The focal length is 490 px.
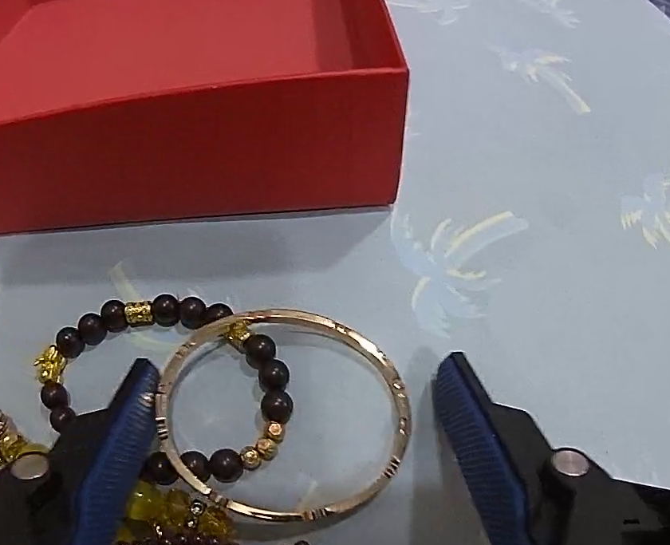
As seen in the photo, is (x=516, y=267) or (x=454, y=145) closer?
(x=516, y=267)

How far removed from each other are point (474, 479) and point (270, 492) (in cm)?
4.9

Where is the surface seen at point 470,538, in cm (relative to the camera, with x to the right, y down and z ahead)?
(3.3, 6.3, 10.2)

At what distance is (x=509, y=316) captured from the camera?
135 millimetres

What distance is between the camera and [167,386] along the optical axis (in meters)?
0.12

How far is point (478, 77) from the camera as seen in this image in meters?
0.20

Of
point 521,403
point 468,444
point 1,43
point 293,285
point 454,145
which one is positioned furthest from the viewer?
point 1,43

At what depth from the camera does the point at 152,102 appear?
0.11 metres

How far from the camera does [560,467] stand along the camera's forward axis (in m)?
0.07

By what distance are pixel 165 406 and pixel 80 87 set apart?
0.17 metres

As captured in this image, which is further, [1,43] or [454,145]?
[1,43]

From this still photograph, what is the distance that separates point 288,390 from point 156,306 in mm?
44

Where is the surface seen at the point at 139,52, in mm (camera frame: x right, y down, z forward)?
(-100, -113, 223)

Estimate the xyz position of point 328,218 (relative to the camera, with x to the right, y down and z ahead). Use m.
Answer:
(-0.002, -0.017, 0.156)

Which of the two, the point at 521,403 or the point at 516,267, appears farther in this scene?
the point at 516,267

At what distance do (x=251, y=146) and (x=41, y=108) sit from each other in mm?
144

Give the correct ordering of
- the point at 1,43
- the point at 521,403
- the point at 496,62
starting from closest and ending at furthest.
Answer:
the point at 521,403, the point at 496,62, the point at 1,43

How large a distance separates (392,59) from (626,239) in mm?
100

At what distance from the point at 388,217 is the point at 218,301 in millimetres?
59

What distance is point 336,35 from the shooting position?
0.22 m

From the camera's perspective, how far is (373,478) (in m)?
0.11

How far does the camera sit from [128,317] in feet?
0.43

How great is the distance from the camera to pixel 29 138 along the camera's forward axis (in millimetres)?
118
